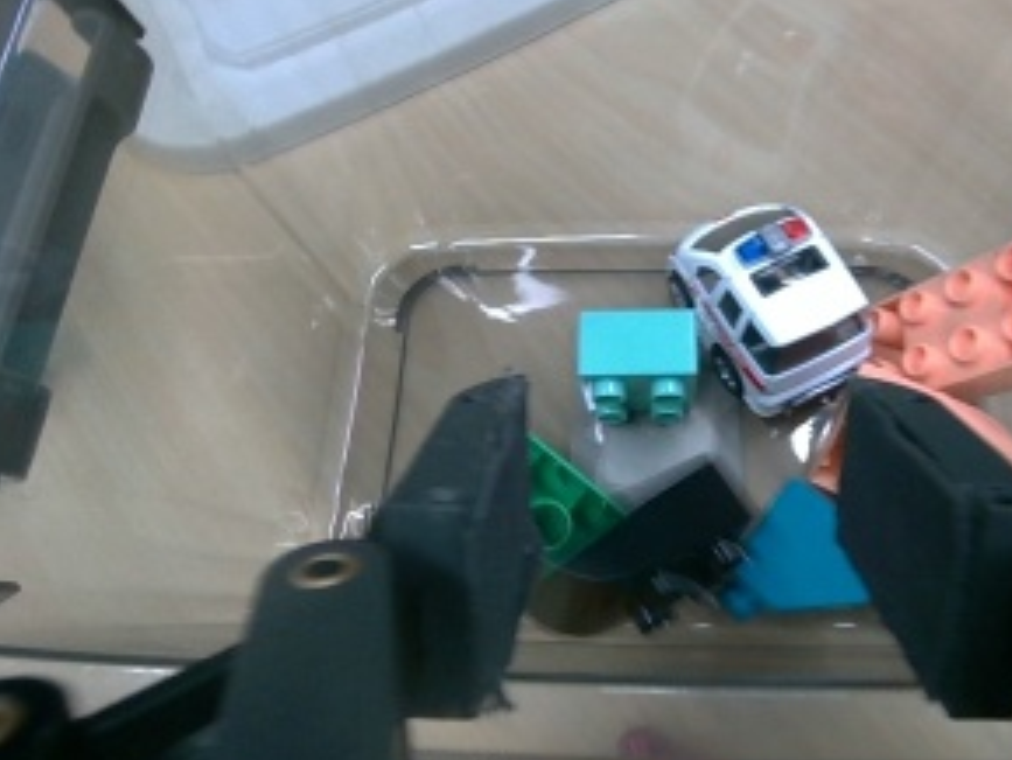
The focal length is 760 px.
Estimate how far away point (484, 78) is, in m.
0.283
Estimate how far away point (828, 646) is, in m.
0.207
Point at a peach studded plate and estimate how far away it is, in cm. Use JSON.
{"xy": [982, 316], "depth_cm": 19.3}
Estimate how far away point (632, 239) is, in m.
0.254
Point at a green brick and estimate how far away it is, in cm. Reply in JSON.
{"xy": [555, 509], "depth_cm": 19.3}
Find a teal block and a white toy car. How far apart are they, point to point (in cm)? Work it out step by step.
Teal block: pixel (639, 369), depth ≈ 20.1 cm
White toy car: pixel (768, 309), depth ≈ 19.8 cm
Gap across the image ≈ 3.7 cm
Depth gap = 20.1 - 19.8 = 0.3 cm
Total distance = sqrt(gap across the image^2 + depth gap^2) = sqrt(3.7^2 + 0.3^2) = 3.7 cm
